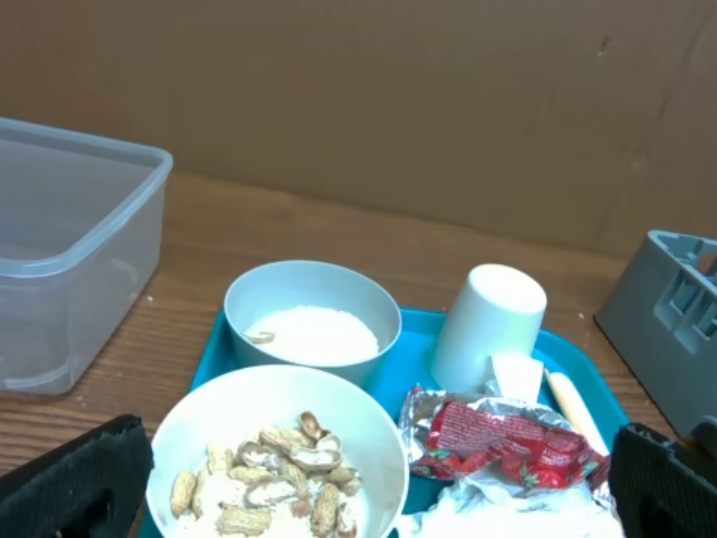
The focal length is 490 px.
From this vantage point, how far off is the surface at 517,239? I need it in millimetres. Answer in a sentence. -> Its depth is about 631mm.
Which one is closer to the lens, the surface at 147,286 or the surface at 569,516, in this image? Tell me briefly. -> The surface at 569,516, by the look of it.
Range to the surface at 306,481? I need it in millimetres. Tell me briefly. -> 254mm or so.
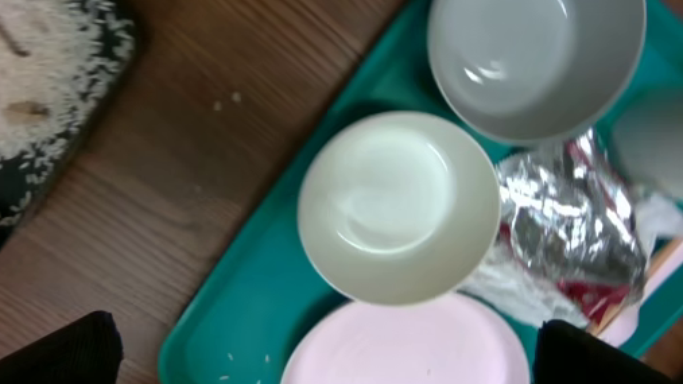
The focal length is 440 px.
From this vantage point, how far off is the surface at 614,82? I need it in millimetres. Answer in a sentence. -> Its depth is about 255mm.
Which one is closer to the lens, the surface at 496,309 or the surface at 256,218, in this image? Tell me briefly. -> The surface at 256,218, by the look of it.
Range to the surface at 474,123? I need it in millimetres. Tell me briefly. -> 264mm or so.
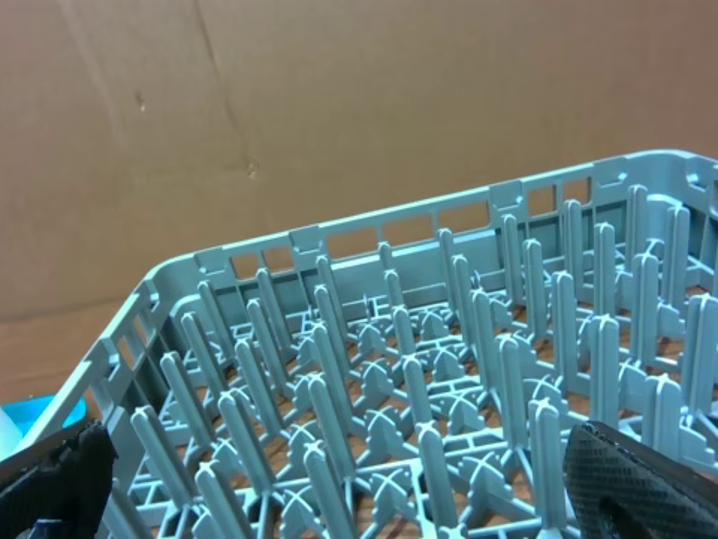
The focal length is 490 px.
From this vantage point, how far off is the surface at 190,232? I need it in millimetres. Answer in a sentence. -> Its depth is about 621mm.
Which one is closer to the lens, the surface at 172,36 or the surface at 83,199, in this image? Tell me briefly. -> The surface at 172,36, by the look of it.
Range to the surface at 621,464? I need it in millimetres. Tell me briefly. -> 79mm or so.
